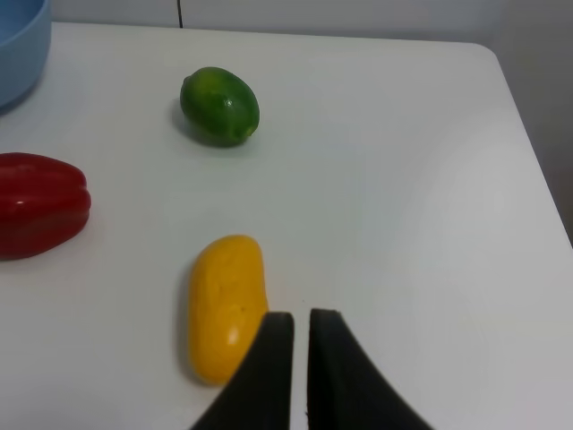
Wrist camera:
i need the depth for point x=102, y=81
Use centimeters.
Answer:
60.7 cm
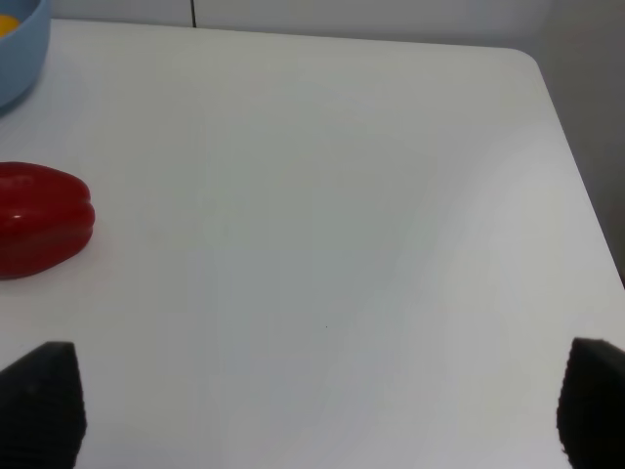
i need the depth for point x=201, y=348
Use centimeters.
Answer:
42.0 cm
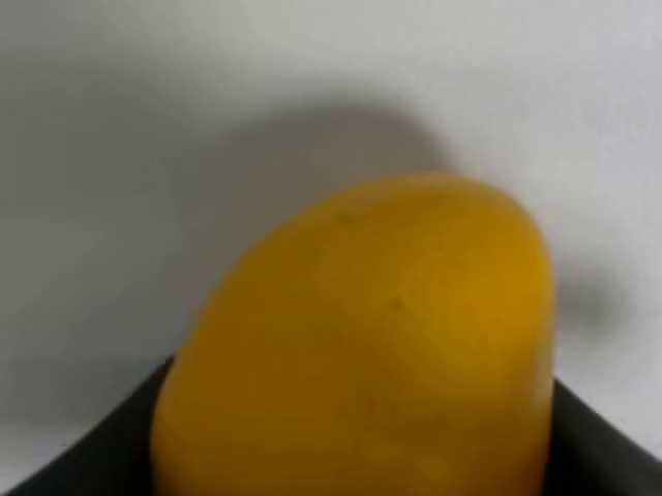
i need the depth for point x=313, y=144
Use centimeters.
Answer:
10.0 cm
